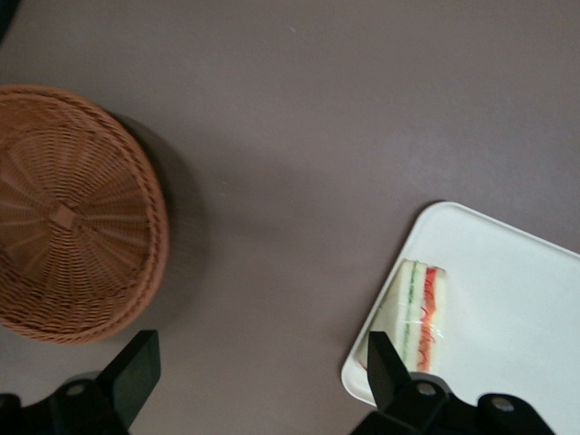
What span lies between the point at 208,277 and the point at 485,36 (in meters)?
0.405

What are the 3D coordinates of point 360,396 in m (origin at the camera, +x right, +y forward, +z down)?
(0.088, 0.438, 0.224)

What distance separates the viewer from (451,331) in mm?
416

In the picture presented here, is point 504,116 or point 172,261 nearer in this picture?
point 504,116

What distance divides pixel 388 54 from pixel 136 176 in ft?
0.959

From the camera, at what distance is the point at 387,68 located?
0.377m

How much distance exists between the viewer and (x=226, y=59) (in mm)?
395

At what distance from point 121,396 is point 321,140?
330 mm

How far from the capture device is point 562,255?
384 millimetres

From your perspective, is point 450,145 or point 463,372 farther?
point 463,372

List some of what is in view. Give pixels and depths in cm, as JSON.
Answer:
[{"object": "worktop", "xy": [300, 135], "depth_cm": 40.0}]

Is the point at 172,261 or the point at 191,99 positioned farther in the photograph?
the point at 172,261

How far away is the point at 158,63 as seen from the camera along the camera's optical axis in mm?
404

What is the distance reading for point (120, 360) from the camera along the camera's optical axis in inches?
4.78

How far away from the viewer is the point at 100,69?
0.412 metres

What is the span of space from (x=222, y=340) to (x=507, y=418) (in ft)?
1.339

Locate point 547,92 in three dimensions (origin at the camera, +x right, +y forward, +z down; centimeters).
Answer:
(26.4, 36.1, -12.9)

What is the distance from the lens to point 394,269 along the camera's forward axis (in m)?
0.408
